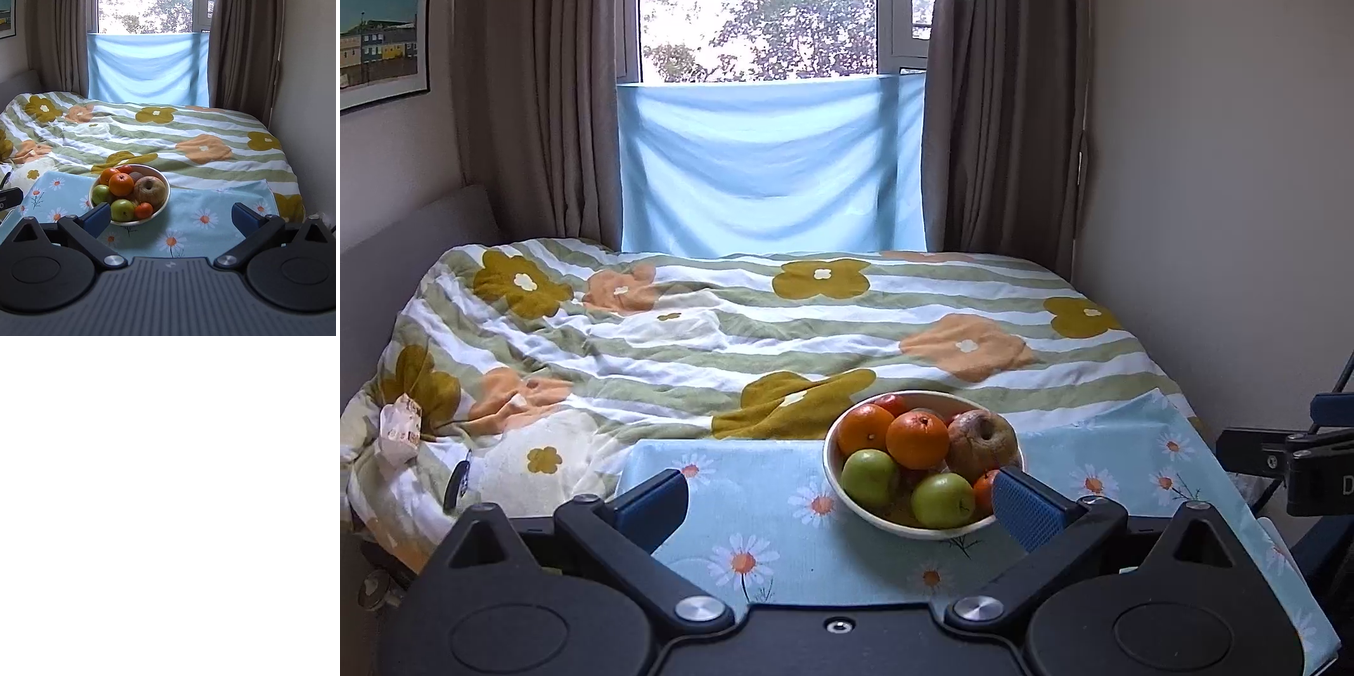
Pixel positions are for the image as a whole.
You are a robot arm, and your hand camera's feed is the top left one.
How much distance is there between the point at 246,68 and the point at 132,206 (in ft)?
4.56

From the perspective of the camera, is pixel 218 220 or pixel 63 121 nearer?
pixel 218 220

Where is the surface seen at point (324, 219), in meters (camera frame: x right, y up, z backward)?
(0.730, -0.251, -0.656)

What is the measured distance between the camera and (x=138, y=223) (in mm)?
391

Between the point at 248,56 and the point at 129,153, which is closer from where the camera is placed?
the point at 129,153

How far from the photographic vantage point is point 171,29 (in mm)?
1334

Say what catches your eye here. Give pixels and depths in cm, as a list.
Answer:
- small mandarin [143, 210]: 39.4 cm
- round white ceramic bowl [166, 200]: 43.7 cm
- light blue daisy-print tablecloth [206, 207]: 46.4 cm
- brownish wrinkled apple [150, 191]: 41.9 cm

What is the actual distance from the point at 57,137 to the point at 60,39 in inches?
37.48

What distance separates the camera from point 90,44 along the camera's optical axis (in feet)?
4.56

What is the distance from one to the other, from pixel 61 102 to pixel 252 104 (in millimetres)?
1615

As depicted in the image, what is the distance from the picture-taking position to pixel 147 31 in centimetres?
135.2

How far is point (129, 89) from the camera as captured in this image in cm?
165.0

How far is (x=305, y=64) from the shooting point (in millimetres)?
811

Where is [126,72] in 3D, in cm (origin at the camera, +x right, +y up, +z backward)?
(-37.6, 85.9, -156.3)

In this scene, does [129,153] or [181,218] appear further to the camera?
[129,153]

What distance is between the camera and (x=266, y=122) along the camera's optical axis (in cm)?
142.3

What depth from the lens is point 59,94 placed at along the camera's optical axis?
1.43 meters

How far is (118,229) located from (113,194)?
0.269 feet
